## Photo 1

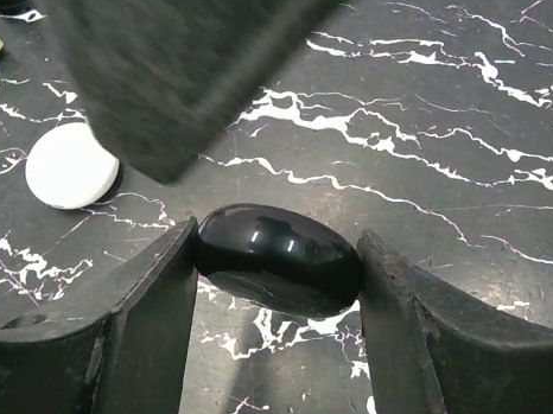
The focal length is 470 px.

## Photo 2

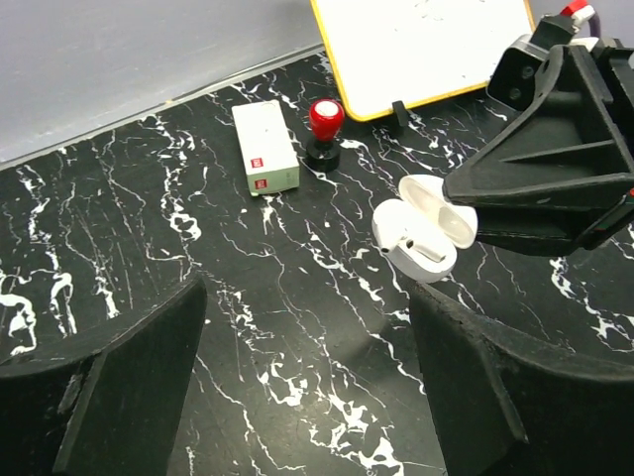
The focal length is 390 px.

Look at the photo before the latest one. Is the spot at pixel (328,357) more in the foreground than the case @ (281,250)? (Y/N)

N

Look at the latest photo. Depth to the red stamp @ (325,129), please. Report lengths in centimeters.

Around 40.1 cm

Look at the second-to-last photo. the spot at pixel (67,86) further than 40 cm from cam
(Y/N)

N

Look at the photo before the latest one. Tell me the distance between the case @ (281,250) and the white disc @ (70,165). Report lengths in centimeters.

Around 18.3 cm

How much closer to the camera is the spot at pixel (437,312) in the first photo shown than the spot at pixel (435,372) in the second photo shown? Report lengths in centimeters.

3.6 cm

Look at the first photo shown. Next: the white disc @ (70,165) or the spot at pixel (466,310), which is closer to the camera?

The spot at pixel (466,310)

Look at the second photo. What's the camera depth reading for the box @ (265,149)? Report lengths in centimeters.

Around 41.5 cm

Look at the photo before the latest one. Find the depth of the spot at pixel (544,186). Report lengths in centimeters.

Around 24.0 cm

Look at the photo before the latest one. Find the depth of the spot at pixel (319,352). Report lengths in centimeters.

Around 22.0 cm

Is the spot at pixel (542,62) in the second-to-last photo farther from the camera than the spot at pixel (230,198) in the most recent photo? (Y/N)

N

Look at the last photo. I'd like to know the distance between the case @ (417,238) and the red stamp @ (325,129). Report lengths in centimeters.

Around 24.3 cm

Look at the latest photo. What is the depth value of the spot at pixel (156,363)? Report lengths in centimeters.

Around 10.5 cm

